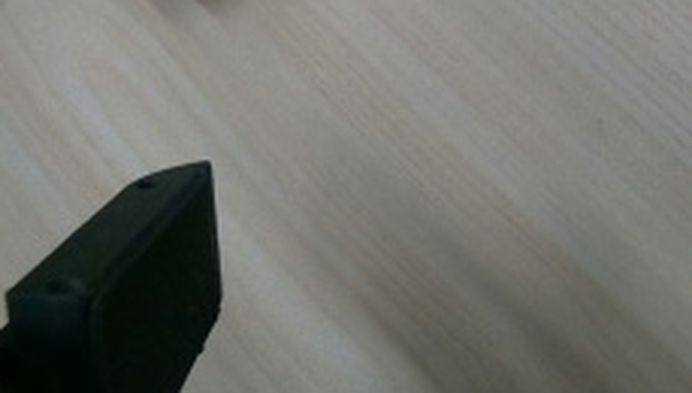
Input: Which of these is closer to the viewer: the surface at x=627, y=49 or the surface at x=25, y=155?
Output: the surface at x=627, y=49
Input: What distance is the surface at x=385, y=267 from the camera at?
Output: 134 millimeters
Input: Give the depth of the surface at x=608, y=55 relative to the camera.
Output: 125 millimeters
